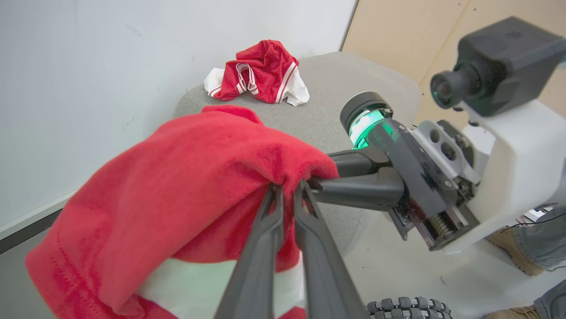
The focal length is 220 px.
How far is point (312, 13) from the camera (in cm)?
106.0
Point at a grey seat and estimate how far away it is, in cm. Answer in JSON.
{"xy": [338, 74], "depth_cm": 75.1}
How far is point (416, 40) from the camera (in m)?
1.314
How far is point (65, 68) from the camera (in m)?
0.418
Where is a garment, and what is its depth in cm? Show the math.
Position in the image: (262, 72)
Endpoints: (256, 98), (260, 41)
Size in the image = sqrt((260 - 256)**2 + (98 - 41)**2) = 57 px
Physical size ~ 13.1 cm
Distance from the camera = focal length * physical size / size in the image = 220 * 13.1 / 57 = 50.6 cm
